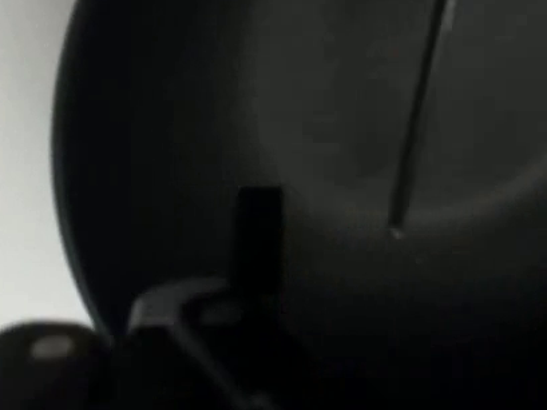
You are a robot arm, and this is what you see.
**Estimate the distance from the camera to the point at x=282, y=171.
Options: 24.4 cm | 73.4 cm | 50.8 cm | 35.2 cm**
24.4 cm

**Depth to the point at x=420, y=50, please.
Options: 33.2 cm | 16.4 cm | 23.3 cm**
23.3 cm

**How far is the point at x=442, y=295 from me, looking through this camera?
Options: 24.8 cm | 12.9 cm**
24.8 cm

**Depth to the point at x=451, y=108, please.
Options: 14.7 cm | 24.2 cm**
24.2 cm

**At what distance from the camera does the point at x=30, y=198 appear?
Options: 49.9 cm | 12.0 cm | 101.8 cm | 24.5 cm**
24.5 cm

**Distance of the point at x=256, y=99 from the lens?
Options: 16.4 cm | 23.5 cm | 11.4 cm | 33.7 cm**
23.5 cm

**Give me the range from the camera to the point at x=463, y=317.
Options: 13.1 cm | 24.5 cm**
24.5 cm

